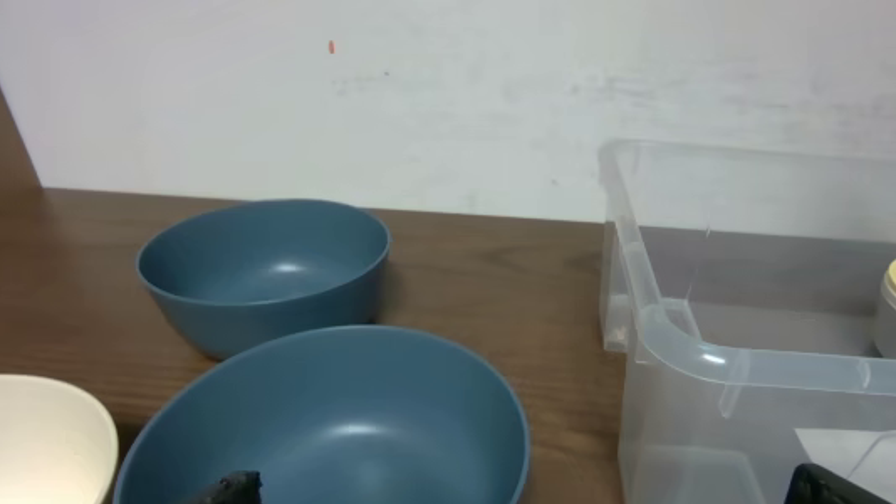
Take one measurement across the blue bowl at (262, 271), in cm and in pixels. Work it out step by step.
True size ~ 15.8 cm
Opposite edges: (156, 301), (390, 240)
Apparent size = sqrt((390 - 156)**2 + (301 - 240)**2) = 242 px
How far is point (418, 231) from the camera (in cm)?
57.4
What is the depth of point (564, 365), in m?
0.40
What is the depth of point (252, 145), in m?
0.58
